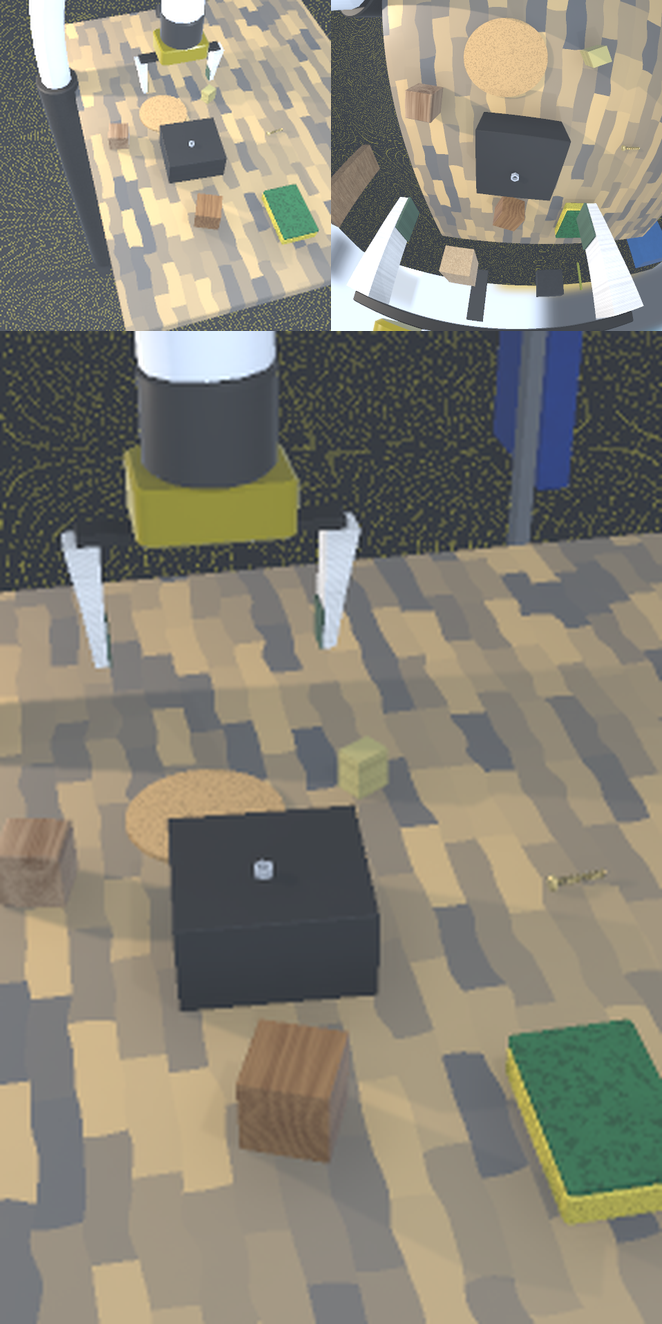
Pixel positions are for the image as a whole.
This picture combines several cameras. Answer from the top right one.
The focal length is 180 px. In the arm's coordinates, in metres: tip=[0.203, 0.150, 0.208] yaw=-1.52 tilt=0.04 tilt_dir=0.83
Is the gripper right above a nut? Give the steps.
Nut: at (514, 178)
Going straight down, the gripper lands at: (508, 112)
Error right in the picture ≈ 0.012 m
Error up in the picture ≈ -0.065 m
Picture right, in the arm's axes = (cos(yaw), sin(yaw)) = (cos(-1.52), sin(-1.52)) = (0.051, -0.999)
Picture up, in the arm's axes = (-sin(yaw), cos(yaw)) = (0.999, 0.051)
Move = error right * picture right + error up * picture up = 0.012 * (0.051, -0.999) + (-0.065) * (0.999, 0.051) = (-0.064, -0.015) m
Goal = tip + move = (0.203, 0.150) + (-0.064, -0.015) = (0.139, 0.135) m
Length of the move = sqrt((-0.064)^2 + (-0.015)^2) = 0.066 m
Lined up (within 0.02 m)? 0.066 >= 0.02, so no
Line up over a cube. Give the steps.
Cube: at (423, 102)
Going straight down, the gripper lands at: (508, 112)
Error right in the picture ≈ -0.100 m
Error up in the picture ≈ 0.031 m
Picture right, in the arm's axes = (cos(yaw), sin(yaw)) = (cos(-1.52), sin(-1.52)) = (0.051, -0.999)
Picture up, in the arm's axes = (-sin(yaw), cos(yaw)) = (0.999, 0.051)
Move = error right * picture right + error up * picture up = -0.100 * (0.051, -0.999) + 0.031 * (0.999, 0.051) = (0.026, 0.101) m
Goal = tip + move = (0.203, 0.150) + (0.026, 0.101) = (0.229, 0.251) m
Length of the move = sqrt(0.026^2 + 0.101^2) = 0.104 m
Lined up before the move (within 0.02 m)? 0.104 >= 0.02, so no
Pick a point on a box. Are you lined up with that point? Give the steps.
Box: at (519, 155)
Going straight down, the gripper lands at: (508, 112)
Error right in the picture ≈ 0.016 m
Error up in the picture ≈ -0.030 m
Picture right, in the arm's axes = (cos(yaw), sin(yaw)) = (cos(-1.52), sin(-1.52)) = (0.051, -0.999)
Picture up, in the arm's axes = (-sin(yaw), cos(yaw)) = (0.999, 0.051)
Move = error right * picture right + error up * picture up = 0.016 * (0.051, -0.999) + (-0.030) * (0.999, 0.051) = (-0.029, -0.018) m
Goal = tip + move = (0.203, 0.150) + (-0.029, -0.018) = (0.174, 0.132) m
Length of the move = sqrt((-0.029)^2 + (-0.018)^2) = 0.034 m
Lined up (within 0.02 m)? 0.034 >= 0.02, so no
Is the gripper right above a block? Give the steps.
Block: at (595, 56)
Going straight down, the gripper lands at: (508, 112)
Error right in the picture ≈ 0.097 m
Error up in the picture ≈ 0.087 m
Picture right, in the arm's axes = (cos(yaw), sin(yaw)) = (cos(-1.52), sin(-1.52)) = (0.051, -0.999)
Picture up, in the arm's axes = (-sin(yaw), cos(yaw)) = (0.999, 0.051)
Move = error right * picture right + error up * picture up = 0.097 * (0.051, -0.999) + 0.087 * (0.999, 0.051) = (0.092, -0.092) m
Goal = tip + move = (0.203, 0.150) + (0.092, -0.092) = (0.295, 0.058) m
Length of the move = sqrt(0.092^2 + (-0.092)^2) = 0.130 m
Lined up (within 0.02 m)? 0.130 >= 0.02, so no
